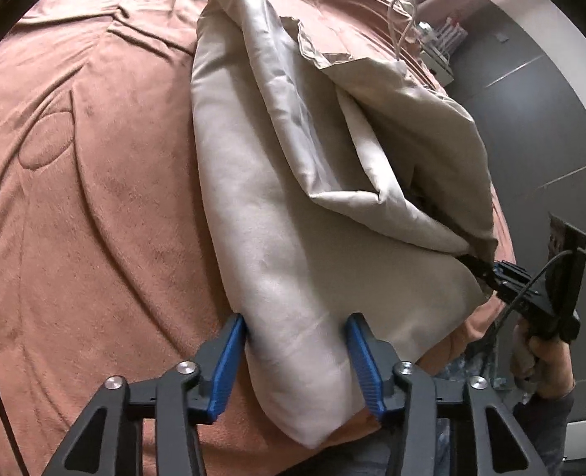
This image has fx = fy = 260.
nearer item, pixel (236, 59) vs the beige trousers @ (292, 197) - The beige trousers @ (292, 197)
range to the pink blanket @ (85, 172) - 5 inches
foreground pick, pixel (115, 243) vs pixel (214, 360) - Pixel (214, 360)
straight-line distance the pink blanket @ (85, 172) to the beige trousers @ (292, 197) - 6 inches
camera depth of pixel (251, 411) - 5 inches
3D dist pixel (257, 178) to pixel (166, 248) - 3 inches
